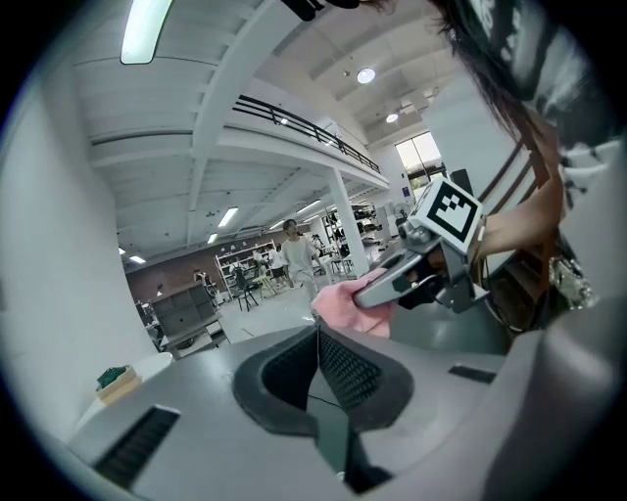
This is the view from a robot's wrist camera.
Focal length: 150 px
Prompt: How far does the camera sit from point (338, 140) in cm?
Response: Approximately 373 cm.

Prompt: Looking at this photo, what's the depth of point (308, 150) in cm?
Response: Approximately 229 cm.

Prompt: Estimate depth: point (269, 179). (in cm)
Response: Approximately 300 cm.

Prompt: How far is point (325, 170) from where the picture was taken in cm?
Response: Approximately 284 cm.

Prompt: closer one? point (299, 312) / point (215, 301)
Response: Point (299, 312).

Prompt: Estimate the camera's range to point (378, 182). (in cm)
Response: Approximately 538 cm.

